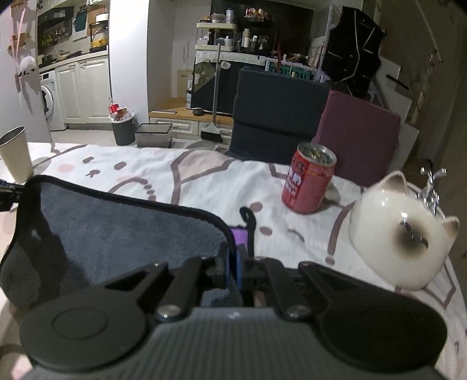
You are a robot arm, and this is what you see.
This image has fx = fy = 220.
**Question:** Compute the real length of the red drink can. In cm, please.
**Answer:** 10.6 cm.

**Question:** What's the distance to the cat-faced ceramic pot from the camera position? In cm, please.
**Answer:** About 20.1 cm.

